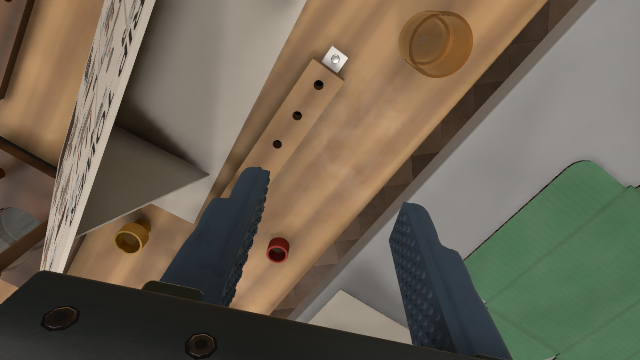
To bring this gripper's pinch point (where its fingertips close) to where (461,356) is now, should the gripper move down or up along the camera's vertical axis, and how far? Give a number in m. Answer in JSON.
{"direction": "down", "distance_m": 0.020}

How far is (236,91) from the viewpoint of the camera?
443 millimetres

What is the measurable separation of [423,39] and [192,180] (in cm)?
32.1

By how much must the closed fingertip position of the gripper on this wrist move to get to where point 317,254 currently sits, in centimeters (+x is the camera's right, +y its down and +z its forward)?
(-0.9, 9.9, 39.2)

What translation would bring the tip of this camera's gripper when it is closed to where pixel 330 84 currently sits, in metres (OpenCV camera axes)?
(0.007, -0.119, 0.264)

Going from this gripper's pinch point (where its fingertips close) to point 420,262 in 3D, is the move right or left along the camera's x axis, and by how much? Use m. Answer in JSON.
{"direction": "right", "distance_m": 0.027}

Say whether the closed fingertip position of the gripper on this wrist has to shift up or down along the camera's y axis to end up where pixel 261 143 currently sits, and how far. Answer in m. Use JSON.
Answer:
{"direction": "up", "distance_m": 0.056}

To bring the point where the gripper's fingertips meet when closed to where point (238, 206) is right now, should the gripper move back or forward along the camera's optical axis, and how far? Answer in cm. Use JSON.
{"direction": "back", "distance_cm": 3.7}

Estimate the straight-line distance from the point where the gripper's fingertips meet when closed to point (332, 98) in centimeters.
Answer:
29.0

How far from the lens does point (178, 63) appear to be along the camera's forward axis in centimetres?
43.2

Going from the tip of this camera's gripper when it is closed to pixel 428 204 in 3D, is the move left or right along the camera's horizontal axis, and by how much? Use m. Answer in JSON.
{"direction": "right", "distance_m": 0.123}

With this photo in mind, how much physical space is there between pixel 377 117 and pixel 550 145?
0.625 feet

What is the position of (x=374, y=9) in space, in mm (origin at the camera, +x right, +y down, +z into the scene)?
(60, -186, 401)

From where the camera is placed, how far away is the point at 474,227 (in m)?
0.443

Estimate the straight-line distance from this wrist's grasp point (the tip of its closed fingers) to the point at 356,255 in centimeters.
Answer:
33.2

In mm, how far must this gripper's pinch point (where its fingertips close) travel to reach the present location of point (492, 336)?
78

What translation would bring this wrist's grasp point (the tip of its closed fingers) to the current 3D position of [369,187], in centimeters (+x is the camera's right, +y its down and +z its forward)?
(6.2, -0.1, 34.1)

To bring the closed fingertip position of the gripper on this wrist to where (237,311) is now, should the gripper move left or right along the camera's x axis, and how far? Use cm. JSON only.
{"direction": "left", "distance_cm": 1.9}

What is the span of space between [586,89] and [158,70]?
0.466 meters

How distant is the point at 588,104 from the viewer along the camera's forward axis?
376 millimetres
